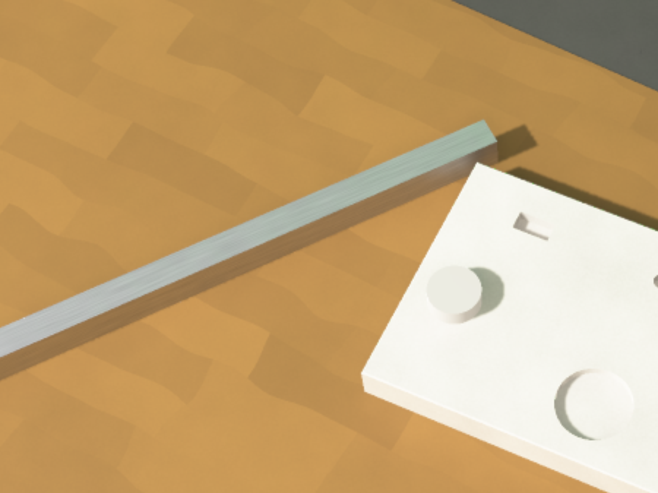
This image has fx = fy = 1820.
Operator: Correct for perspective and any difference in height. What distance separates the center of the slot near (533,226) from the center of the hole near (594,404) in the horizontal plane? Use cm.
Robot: ~6.8 centimetres
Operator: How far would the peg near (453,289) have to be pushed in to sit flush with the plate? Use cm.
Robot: ~0.7 centimetres
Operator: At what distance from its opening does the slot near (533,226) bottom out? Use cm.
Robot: ~0.4 centimetres
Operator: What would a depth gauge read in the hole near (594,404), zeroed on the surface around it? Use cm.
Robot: ~0.3 centimetres
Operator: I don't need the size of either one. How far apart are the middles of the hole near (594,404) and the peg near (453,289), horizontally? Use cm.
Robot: ~5.8 centimetres
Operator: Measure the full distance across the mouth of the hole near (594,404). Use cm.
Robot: ~2.5 centimetres
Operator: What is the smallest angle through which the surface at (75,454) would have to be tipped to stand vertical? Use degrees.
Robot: ~90 deg
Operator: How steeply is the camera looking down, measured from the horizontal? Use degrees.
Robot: ~59 deg
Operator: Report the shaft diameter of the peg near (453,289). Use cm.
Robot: ~1.8 centimetres
